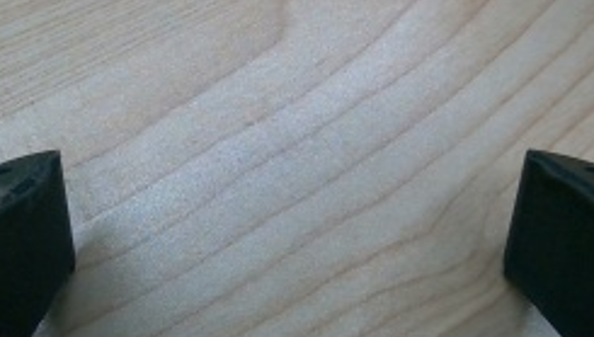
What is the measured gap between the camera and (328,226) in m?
0.10

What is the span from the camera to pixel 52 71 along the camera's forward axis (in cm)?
11.4

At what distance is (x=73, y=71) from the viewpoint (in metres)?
0.11

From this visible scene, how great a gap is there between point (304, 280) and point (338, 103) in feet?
0.13

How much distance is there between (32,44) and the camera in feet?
0.38

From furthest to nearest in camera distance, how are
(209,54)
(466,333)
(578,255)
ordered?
(209,54)
(466,333)
(578,255)

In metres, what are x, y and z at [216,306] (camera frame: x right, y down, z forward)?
(-0.015, 0.025, 0.094)

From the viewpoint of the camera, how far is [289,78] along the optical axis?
0.386ft

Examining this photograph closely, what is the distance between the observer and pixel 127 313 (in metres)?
0.09

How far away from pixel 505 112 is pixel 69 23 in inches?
3.95

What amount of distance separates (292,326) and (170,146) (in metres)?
0.04

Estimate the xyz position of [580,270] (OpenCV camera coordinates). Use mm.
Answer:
(39, 14, 76)

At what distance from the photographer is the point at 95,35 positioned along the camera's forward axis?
119 millimetres

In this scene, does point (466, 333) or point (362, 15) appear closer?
point (466, 333)

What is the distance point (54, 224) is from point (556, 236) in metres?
0.08

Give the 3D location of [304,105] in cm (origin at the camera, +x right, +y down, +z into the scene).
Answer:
(0.1, -1.3, 11.5)

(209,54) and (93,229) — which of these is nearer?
(93,229)

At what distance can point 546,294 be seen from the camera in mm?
83

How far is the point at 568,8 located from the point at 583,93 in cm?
2.4

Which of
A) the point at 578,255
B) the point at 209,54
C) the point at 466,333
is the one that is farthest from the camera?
the point at 209,54

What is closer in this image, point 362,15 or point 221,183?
point 221,183

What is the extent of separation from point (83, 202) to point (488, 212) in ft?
0.26

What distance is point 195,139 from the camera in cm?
10.9
